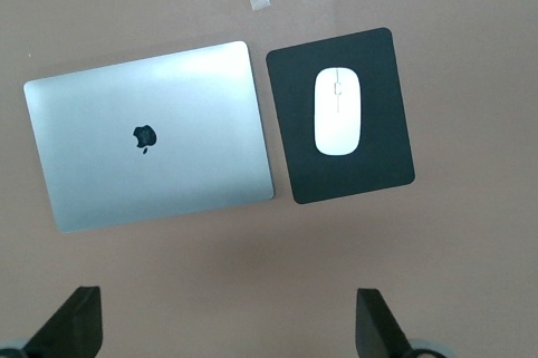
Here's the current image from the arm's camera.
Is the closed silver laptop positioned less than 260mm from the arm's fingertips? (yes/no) No.
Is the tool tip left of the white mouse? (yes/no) Yes.
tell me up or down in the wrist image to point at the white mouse Up.
